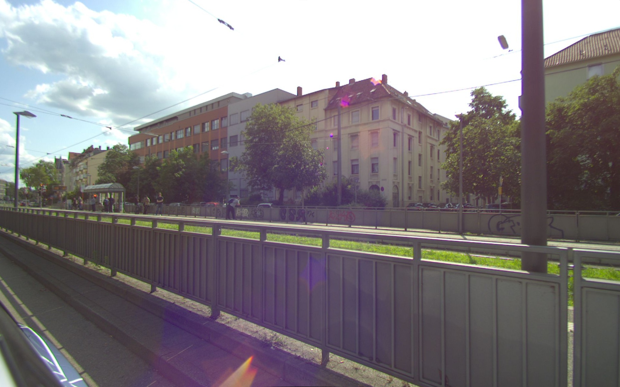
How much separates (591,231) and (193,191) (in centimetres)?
5034

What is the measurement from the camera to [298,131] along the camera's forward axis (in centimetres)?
3553

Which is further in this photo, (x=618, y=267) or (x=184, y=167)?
(x=184, y=167)

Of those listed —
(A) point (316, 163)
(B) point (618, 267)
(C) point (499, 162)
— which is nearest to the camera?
(B) point (618, 267)

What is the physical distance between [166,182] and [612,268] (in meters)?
52.0

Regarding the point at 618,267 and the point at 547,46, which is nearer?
the point at 547,46

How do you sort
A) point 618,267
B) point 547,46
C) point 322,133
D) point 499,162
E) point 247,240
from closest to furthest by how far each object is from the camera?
point 547,46 < point 618,267 < point 247,240 < point 499,162 < point 322,133

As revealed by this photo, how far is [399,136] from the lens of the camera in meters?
44.9

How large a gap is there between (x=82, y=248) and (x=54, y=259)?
1162mm

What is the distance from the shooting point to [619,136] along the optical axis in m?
16.8

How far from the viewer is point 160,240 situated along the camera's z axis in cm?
1272

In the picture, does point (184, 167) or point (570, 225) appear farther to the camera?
point (184, 167)

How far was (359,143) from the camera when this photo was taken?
148 ft

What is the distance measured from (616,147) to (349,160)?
29.7m

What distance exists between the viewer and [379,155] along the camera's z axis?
140ft

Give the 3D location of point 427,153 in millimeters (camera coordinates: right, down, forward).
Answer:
(19757, -6201, 52157)

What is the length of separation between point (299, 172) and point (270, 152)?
281 inches

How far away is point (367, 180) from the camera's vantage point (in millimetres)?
43999

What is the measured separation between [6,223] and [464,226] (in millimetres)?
17357

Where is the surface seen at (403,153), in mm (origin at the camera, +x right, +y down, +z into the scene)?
(13867, -5296, 45367)

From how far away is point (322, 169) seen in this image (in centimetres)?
3084

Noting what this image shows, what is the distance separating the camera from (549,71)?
1.65 m

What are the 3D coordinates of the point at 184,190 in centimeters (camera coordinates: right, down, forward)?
(-1858, -23, 4953)
